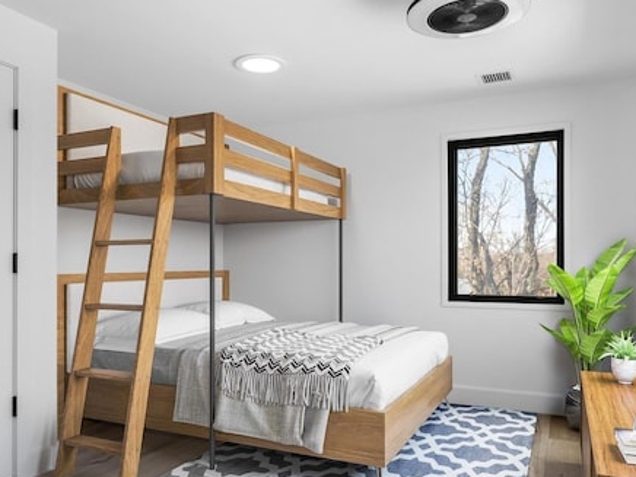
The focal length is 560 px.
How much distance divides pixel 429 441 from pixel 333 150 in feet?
8.31

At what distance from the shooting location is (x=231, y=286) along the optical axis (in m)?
5.30

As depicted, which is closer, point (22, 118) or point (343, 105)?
point (22, 118)

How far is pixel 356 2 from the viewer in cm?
276

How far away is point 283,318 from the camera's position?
16.5 feet

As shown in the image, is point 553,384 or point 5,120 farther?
point 553,384

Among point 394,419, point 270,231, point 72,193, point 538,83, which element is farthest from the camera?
point 270,231

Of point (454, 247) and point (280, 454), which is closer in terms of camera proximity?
point (280, 454)

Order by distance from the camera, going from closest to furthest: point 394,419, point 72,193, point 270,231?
point 394,419 < point 72,193 < point 270,231

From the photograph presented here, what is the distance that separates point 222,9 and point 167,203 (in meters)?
1.01

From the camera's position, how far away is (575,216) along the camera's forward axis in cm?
405

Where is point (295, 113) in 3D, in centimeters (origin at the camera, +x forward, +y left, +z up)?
(476, 19, 106)

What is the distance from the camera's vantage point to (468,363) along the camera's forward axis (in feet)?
14.2

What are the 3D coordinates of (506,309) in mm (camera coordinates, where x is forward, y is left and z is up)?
(4226, -1419, -540)

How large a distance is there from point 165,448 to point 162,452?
3.0 inches

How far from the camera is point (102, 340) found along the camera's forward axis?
3570mm

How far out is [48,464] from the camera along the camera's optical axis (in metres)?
2.89

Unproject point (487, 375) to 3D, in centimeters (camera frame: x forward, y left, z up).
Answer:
(425, -129, -104)

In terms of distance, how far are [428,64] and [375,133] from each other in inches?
43.8

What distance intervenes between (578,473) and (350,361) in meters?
1.34

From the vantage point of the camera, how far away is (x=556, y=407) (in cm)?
402

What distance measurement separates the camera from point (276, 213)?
425 centimetres

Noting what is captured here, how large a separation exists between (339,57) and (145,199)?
1.47m
